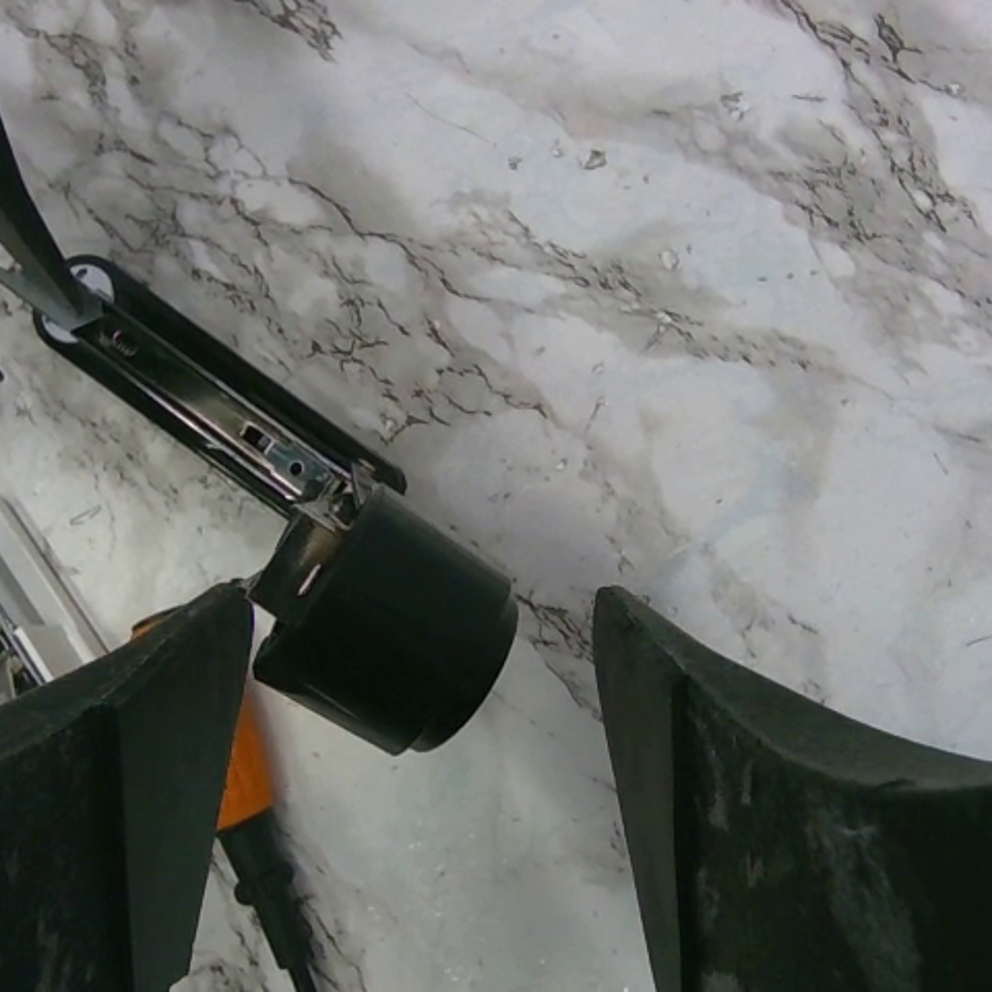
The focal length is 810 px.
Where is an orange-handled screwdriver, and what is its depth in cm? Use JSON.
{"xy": [246, 825], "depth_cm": 22.9}
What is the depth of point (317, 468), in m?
0.230
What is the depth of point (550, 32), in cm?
26.5
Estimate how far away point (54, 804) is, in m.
0.077
